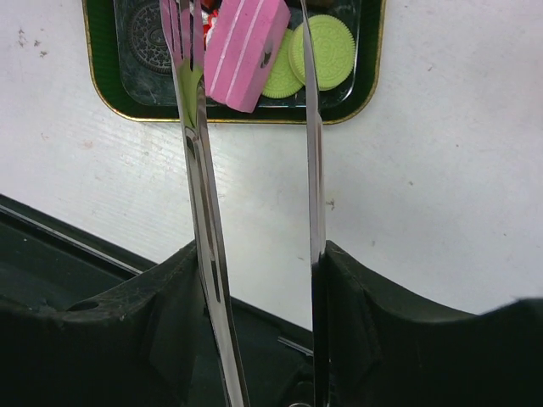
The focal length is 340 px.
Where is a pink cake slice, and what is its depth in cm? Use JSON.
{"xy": [249, 29], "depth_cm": 18.4}
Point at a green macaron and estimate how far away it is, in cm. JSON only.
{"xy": [334, 47], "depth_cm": 20.9}
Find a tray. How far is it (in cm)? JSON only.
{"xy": [132, 82], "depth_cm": 23.0}
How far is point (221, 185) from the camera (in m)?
0.252
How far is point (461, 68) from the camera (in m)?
0.225
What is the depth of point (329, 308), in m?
0.117
